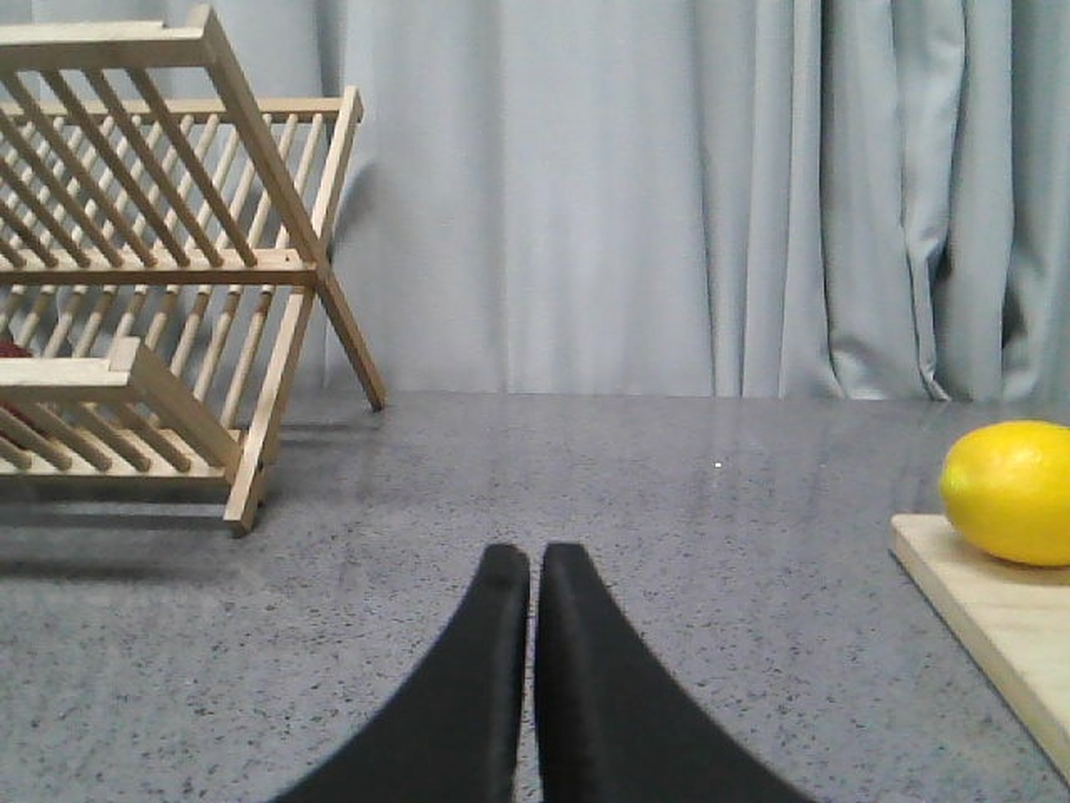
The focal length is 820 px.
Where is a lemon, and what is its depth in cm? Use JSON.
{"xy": [1005, 477], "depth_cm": 35.6}
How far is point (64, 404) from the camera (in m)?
0.38
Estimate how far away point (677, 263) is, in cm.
75.0
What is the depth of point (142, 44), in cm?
38.9
